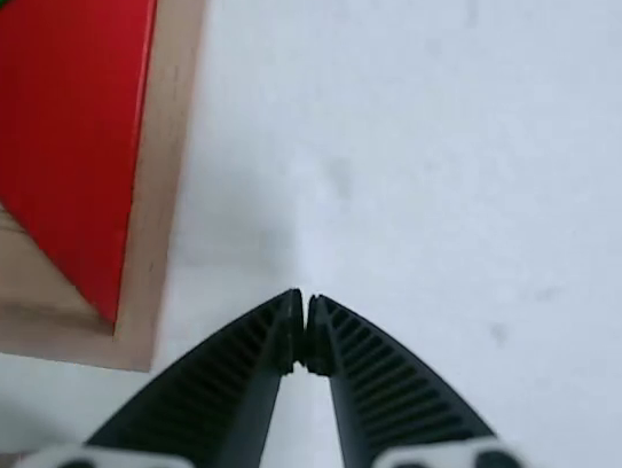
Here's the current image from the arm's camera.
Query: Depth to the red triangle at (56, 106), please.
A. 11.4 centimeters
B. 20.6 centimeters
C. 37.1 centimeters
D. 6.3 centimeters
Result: A
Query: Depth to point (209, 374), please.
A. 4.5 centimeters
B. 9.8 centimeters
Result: B
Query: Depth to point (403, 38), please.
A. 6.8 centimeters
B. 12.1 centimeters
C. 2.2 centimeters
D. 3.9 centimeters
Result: B
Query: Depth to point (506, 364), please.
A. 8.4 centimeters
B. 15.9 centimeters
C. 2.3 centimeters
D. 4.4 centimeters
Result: B
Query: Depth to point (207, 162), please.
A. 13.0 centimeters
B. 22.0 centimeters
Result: A
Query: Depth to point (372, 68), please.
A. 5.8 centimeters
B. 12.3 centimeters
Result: B
